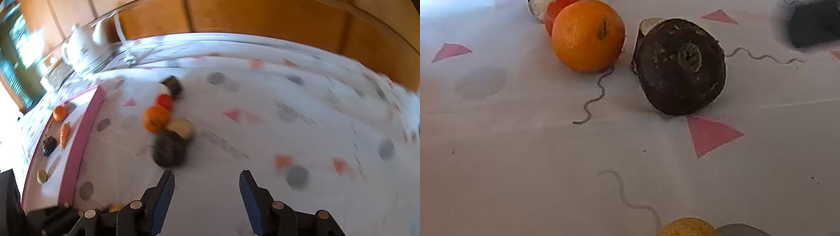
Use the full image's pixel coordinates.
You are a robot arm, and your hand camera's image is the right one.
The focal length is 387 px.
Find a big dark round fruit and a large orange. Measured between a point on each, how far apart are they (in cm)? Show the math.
Big dark round fruit: pixel (682, 65), depth ≈ 16.8 cm
Large orange: pixel (588, 35), depth ≈ 17.7 cm
Difference across the image ≈ 5.0 cm
Depth difference = 17.7 - 16.8 = 0.9 cm
Distance = √(difference across the image² + depth difference²) = √(5.0² + 0.9²) = 5.1 cm
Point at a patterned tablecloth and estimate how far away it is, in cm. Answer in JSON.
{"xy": [537, 185], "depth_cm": 14.3}
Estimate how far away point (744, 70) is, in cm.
21.3
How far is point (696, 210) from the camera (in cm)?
14.4
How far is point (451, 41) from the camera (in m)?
0.206
